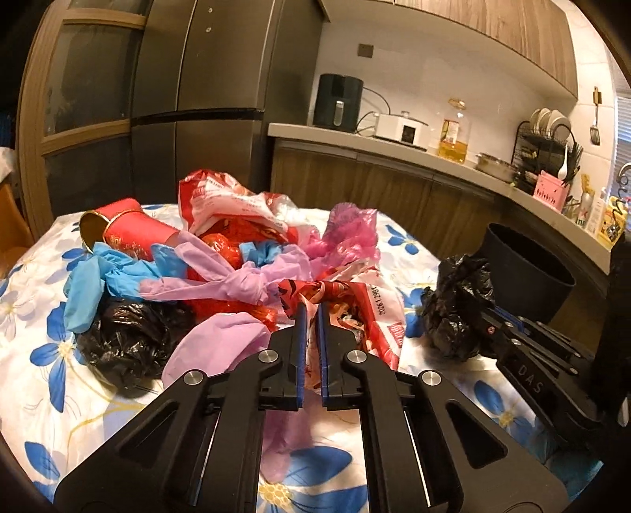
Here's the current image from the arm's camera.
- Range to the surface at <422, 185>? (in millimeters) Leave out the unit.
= 799
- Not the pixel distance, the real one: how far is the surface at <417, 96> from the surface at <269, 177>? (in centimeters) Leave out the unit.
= 96.5
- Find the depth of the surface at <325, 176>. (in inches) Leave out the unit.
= 34.2
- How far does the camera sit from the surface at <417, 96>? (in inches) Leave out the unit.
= 41.5
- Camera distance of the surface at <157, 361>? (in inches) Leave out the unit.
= 4.7
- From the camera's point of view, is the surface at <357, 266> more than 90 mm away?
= Yep
